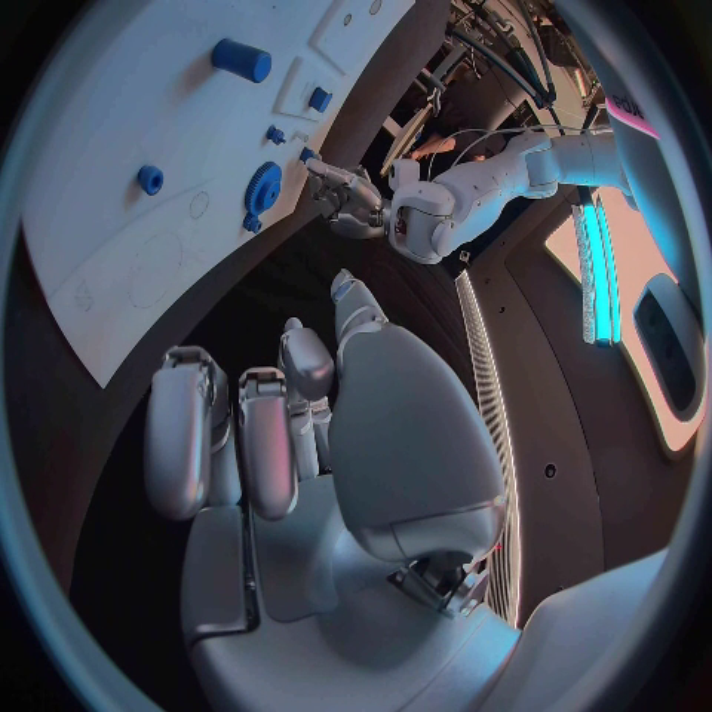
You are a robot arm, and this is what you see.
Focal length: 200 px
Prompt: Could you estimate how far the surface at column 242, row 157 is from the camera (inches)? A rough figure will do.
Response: It's about 6 inches away.

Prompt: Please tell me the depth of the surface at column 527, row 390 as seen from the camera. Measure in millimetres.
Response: It's 1134 millimetres away.

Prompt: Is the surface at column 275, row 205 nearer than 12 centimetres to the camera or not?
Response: no

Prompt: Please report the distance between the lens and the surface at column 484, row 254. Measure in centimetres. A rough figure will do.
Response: Somewhere near 234 centimetres.

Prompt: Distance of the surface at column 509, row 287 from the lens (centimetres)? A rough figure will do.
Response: I'd say 173 centimetres.

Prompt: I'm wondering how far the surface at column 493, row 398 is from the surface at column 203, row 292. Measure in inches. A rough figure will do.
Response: Straight line: 70 inches.

